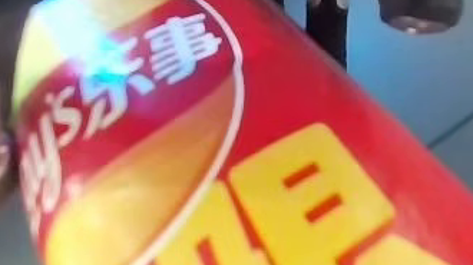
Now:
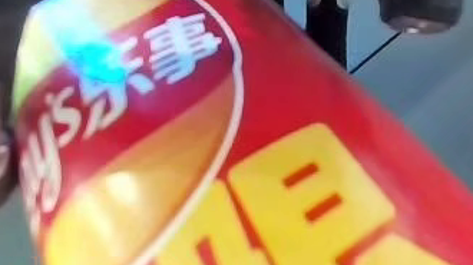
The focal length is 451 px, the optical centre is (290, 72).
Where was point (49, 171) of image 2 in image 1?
on the gripper
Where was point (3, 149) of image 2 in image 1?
on the gripper
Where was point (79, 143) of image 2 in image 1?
on the gripper
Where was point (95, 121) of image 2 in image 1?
on the gripper
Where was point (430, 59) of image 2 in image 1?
out of view
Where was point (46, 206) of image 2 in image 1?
on the gripper
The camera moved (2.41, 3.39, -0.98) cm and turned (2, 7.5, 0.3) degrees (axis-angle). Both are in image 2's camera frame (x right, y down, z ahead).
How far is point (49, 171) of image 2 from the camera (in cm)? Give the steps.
Same point in image 1: it moves with the camera, so can't triangulate
Estimated depth ≈ 8.3 cm
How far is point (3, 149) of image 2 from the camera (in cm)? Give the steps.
Same point in image 1: it moves with the camera, so can't triangulate
Estimated depth ≈ 8.7 cm
